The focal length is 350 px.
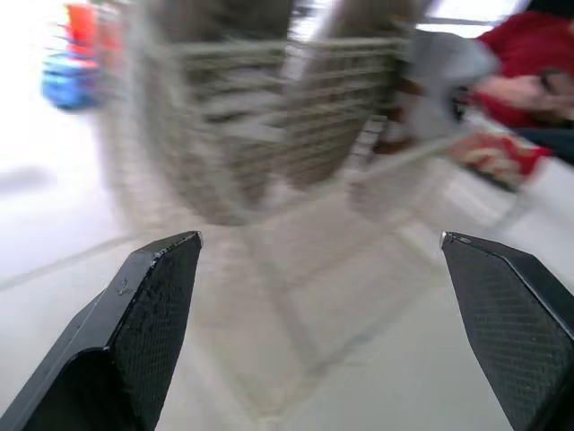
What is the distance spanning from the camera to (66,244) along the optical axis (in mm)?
274

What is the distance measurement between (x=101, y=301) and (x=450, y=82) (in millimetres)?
252

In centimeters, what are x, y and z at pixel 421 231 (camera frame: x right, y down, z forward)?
(15.5, 1.9, 40.6)

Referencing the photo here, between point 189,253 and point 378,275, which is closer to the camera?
point 189,253

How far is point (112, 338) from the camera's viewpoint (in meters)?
0.057

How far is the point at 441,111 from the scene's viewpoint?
253mm

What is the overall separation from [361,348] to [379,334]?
2.3 cm

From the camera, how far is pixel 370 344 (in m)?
0.279

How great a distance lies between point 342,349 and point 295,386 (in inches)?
1.92

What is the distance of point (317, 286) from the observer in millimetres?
308

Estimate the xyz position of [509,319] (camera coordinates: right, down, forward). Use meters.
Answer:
(0.045, 0.021, 0.071)

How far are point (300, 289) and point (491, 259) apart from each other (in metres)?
0.233

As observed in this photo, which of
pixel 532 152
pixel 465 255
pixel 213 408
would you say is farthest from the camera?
pixel 532 152

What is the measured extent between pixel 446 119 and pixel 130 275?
0.831ft

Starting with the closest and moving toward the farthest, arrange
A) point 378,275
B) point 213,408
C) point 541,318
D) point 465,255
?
point 541,318
point 465,255
point 213,408
point 378,275

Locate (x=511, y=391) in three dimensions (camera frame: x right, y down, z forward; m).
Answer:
(0.045, 0.036, 0.070)

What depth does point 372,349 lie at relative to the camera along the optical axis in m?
0.276

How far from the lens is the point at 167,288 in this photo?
0.076 metres

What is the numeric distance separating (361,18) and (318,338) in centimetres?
22.8

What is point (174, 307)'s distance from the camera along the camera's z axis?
0.080 metres

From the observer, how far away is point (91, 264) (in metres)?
0.267

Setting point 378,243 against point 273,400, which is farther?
point 378,243
